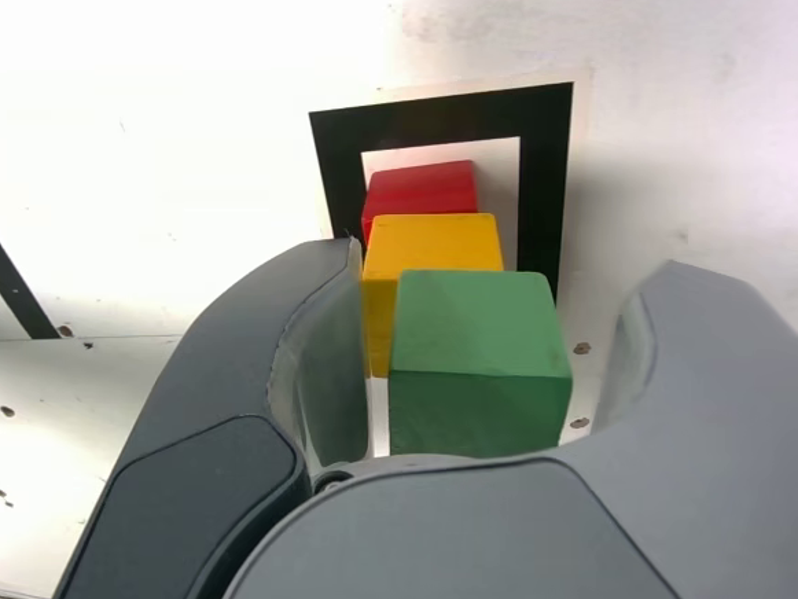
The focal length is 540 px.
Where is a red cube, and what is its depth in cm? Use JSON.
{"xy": [430, 188], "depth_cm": 19.7}
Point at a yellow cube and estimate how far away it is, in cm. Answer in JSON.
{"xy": [405, 241], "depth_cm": 16.6}
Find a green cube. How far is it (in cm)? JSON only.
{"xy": [493, 399], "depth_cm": 10.8}
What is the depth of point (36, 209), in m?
0.25
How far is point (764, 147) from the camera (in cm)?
19.2
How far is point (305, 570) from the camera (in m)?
0.05
